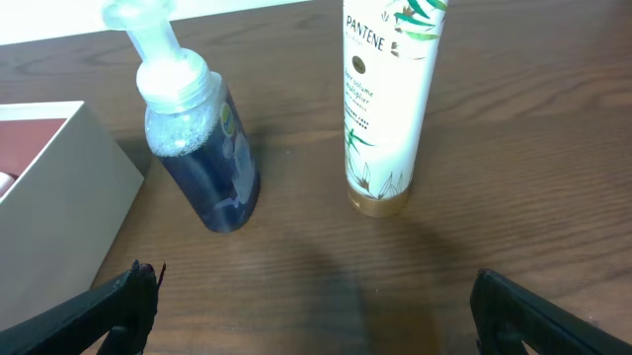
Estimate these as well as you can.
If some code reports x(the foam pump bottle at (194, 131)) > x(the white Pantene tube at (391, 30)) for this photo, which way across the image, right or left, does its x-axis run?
left
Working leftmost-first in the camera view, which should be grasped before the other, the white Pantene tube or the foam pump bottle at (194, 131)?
the foam pump bottle
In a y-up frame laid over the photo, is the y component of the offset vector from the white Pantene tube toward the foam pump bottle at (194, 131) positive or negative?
negative
